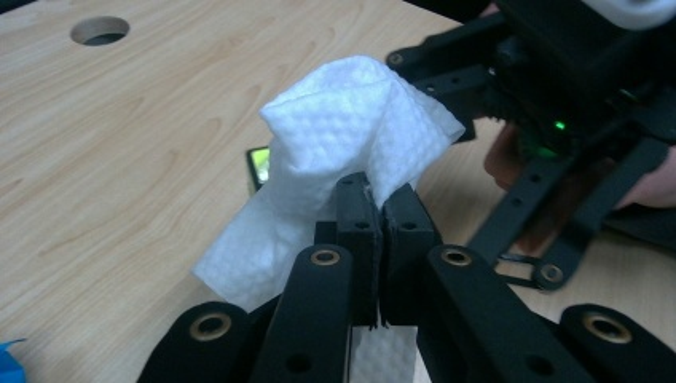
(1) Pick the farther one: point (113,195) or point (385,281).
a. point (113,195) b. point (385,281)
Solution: a. point (113,195)
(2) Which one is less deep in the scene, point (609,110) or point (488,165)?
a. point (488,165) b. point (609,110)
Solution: b. point (609,110)
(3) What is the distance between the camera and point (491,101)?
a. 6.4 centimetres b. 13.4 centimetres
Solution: b. 13.4 centimetres
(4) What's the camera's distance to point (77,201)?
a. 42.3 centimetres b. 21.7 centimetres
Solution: b. 21.7 centimetres
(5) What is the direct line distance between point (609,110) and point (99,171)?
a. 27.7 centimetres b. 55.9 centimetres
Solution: a. 27.7 centimetres
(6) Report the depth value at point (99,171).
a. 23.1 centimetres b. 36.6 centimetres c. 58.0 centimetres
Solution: a. 23.1 centimetres
